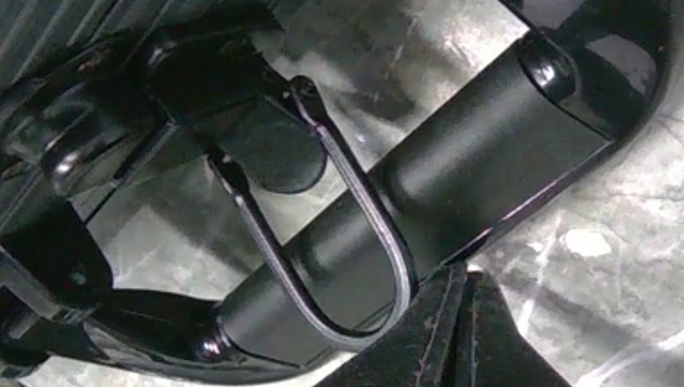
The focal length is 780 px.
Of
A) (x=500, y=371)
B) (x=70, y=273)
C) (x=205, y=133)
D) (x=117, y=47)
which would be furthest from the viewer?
(x=70, y=273)

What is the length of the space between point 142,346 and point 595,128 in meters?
0.101

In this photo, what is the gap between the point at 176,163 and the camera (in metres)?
0.135

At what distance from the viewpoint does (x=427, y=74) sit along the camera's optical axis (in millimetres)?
150

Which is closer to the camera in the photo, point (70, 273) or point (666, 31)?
point (666, 31)

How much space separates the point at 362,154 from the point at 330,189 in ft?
0.038

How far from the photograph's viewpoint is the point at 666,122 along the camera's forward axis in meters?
0.128

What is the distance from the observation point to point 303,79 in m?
0.136

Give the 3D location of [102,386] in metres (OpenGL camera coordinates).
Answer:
(-0.067, -0.055, -0.240)

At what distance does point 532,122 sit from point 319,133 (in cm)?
3.7

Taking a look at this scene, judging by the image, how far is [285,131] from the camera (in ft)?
0.449

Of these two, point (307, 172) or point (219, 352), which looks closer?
point (307, 172)

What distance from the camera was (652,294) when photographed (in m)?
0.140

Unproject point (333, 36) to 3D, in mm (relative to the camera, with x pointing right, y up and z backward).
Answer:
(-1, 31, -158)

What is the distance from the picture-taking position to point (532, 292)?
154mm

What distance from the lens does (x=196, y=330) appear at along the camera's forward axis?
171 millimetres

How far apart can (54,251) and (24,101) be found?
0.178 feet

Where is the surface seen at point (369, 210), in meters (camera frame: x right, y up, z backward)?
(0.005, -0.003, -0.132)

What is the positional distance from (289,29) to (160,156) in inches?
1.89

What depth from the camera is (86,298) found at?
0.155m

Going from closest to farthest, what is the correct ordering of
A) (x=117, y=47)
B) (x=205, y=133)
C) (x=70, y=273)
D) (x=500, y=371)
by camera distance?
1. (x=500, y=371)
2. (x=117, y=47)
3. (x=205, y=133)
4. (x=70, y=273)

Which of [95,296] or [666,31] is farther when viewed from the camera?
[95,296]

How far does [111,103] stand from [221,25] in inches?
0.80
